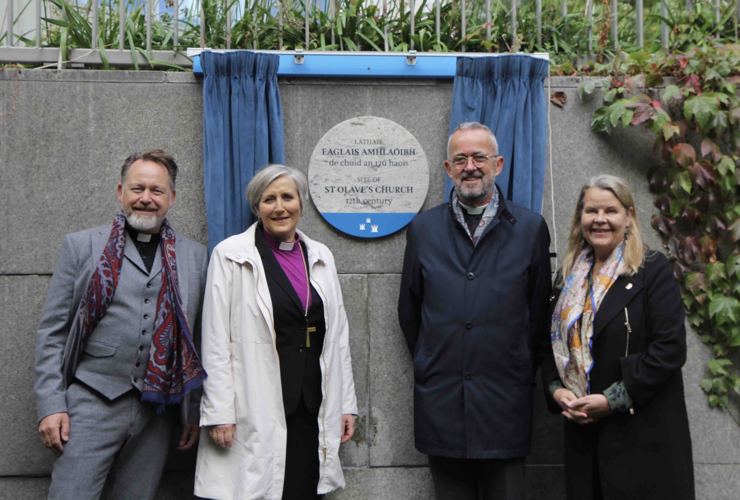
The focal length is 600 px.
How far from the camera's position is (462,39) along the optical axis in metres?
3.72

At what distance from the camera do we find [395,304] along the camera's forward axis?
11.7 ft

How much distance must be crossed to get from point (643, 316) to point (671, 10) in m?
2.41

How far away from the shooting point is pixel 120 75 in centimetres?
349

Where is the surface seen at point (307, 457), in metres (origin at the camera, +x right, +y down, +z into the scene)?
(-0.30, 0.99, 2.87)

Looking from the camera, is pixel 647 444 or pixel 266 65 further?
pixel 266 65

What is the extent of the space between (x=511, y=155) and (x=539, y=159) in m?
0.17

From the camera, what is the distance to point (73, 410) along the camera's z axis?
260 cm

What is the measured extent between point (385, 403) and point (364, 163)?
142 cm

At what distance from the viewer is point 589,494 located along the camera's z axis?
273cm

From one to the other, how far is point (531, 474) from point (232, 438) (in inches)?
72.8

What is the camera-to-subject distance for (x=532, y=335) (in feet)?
9.79

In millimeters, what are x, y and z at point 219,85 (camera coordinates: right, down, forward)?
(-849, -927, 3404)

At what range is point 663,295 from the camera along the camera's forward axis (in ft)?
8.68

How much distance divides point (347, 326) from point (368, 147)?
111 centimetres

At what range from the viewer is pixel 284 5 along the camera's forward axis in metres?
3.72

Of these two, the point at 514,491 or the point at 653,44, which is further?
the point at 653,44

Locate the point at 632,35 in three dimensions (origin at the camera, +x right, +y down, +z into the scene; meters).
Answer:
(1.77, -1.45, 4.08)

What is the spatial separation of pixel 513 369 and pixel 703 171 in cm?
170

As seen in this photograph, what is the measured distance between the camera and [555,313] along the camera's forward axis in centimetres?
290

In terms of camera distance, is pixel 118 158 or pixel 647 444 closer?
pixel 647 444
